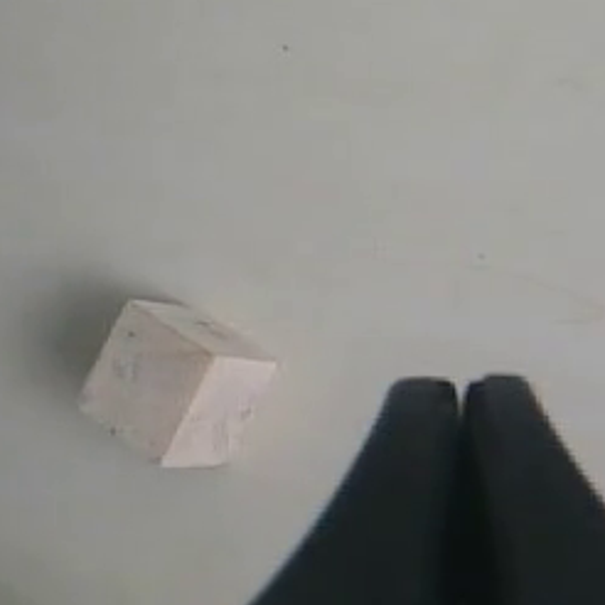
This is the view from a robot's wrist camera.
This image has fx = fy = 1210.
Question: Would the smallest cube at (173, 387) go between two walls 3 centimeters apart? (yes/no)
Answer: no

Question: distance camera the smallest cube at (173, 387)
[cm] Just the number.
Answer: 37.8

